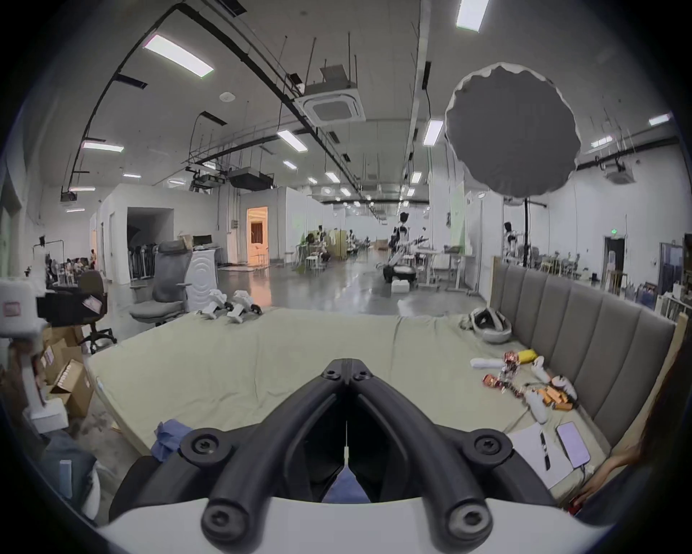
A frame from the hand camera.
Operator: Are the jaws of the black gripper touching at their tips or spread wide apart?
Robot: Touching at the tips
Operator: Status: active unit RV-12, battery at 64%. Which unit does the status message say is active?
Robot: RV-12
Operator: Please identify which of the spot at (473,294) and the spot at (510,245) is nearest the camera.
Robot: The spot at (473,294) is nearer.
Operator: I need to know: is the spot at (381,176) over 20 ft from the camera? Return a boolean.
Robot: true
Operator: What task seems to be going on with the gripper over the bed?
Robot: The gripper seems to be handling a piece of blue cloth on the bed.
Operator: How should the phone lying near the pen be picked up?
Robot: Gently, by its edges
